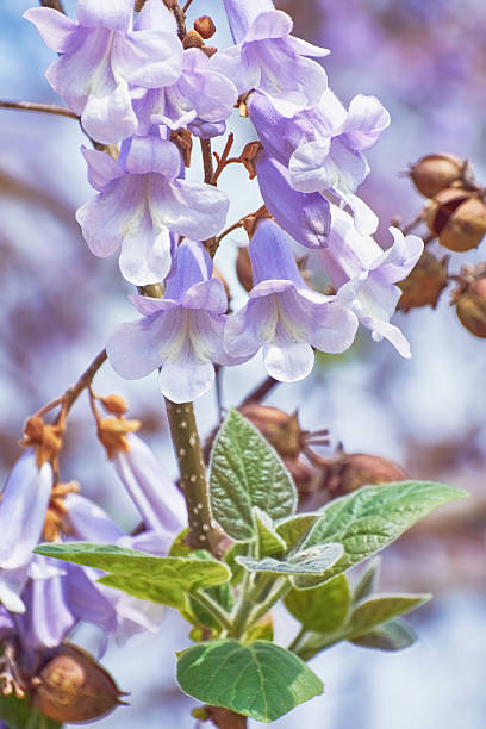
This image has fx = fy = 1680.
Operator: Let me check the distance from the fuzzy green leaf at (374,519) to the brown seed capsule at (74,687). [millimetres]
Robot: 136 millimetres
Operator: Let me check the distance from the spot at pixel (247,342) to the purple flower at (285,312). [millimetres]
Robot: 30 millimetres
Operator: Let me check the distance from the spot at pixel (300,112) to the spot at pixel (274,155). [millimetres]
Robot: 16 millimetres
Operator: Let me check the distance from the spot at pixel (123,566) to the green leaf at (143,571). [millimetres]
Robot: 9 millimetres
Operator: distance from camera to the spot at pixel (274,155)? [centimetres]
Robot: 55.1 centimetres
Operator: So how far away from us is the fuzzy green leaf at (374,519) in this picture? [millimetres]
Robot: 623 millimetres
